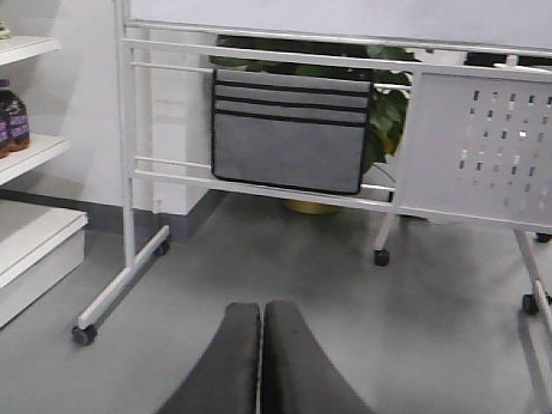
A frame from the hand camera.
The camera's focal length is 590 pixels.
Is the spot at pixel (347, 260) less than 3 m away from where the picture was taken? Reply YES or NO.
Answer:
YES
What distance separates the spot at pixel (489, 102) from the camera?
Answer:
1.37 m from the camera.
I want to know how far the spot at pixel (394, 263) is from the camera.
Answer:
It's roughly 2.07 m from the lens.
The spot at pixel (499, 117) vs the spot at pixel (538, 369): is the first one farther from the camera? Reply YES or NO.
Answer:
NO
The spot at pixel (549, 413) is how far from the camera?
Answer:
It's 1.40 m away.
Estimate the distance from the camera to the spot at pixel (12, 312).
Answer:
The depth is 1.64 m.
The spot at pixel (394, 263) is how far from the spot at pixel (489, 102)?
Answer:
0.83 m or so.
